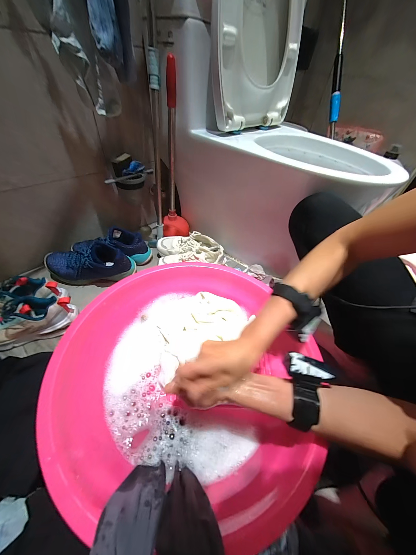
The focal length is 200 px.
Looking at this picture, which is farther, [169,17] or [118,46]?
[169,17]

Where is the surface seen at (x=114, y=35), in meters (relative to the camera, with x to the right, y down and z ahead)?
(-0.179, -0.463, 0.389)

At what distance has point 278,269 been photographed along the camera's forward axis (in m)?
0.758

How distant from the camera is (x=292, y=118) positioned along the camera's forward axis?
1194 millimetres

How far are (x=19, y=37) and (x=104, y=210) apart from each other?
0.418 meters

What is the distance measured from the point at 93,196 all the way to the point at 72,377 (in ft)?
1.963

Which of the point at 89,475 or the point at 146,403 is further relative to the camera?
the point at 146,403

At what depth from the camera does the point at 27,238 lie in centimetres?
66.5

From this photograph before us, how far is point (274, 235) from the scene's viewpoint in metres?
0.693

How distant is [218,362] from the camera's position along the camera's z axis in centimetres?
28.9

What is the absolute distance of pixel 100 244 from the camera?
653 millimetres

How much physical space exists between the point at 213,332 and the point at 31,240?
0.676m

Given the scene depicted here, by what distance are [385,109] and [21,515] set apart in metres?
1.725

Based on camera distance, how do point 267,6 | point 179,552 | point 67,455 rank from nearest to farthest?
point 179,552
point 67,455
point 267,6

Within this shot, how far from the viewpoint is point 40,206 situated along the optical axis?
63.0 cm

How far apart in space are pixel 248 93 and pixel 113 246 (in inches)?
24.65

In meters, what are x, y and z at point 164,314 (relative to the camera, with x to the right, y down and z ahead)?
(-0.116, 0.099, 0.544)

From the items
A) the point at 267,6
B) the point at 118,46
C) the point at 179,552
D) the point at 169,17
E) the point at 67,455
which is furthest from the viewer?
the point at 267,6

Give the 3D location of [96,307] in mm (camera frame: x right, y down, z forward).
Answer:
(-244, 66, 447)

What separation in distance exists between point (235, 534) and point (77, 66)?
0.837 meters

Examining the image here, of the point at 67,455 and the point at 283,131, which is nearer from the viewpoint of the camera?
the point at 67,455

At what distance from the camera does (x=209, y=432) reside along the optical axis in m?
0.398

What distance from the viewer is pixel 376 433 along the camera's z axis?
0.255m
